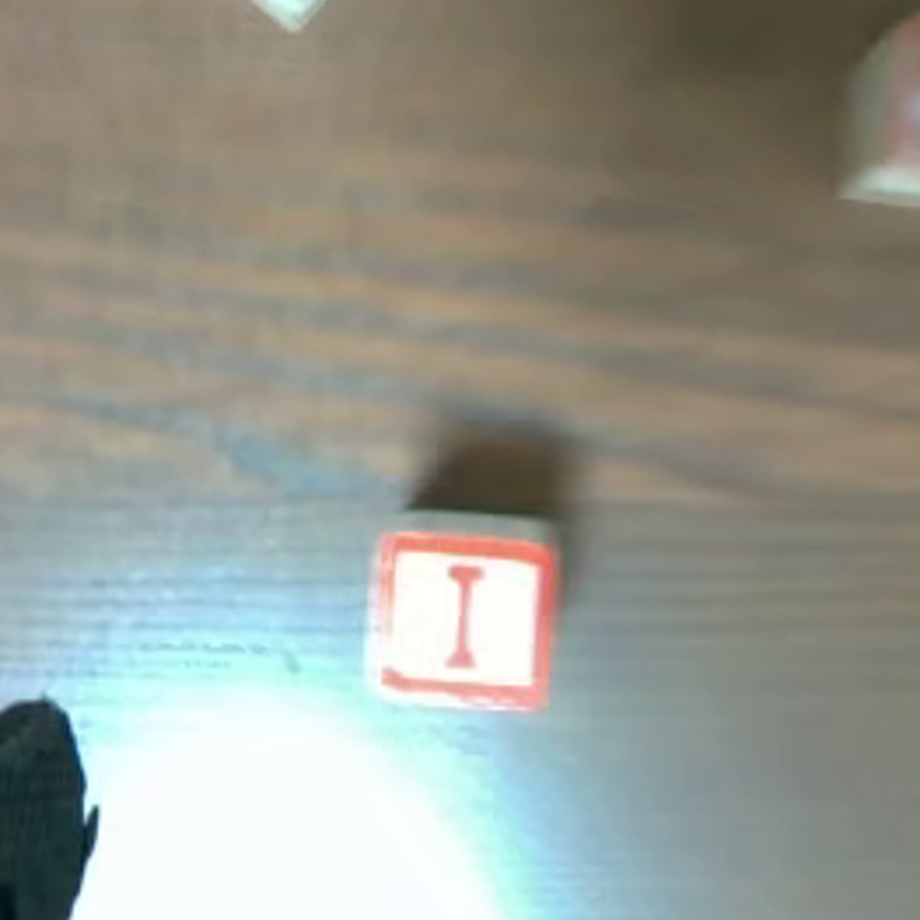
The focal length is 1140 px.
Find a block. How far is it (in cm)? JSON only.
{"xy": [470, 564], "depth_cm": 20.5}
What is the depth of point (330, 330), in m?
0.23
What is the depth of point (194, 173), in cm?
23.2
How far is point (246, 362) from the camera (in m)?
0.23
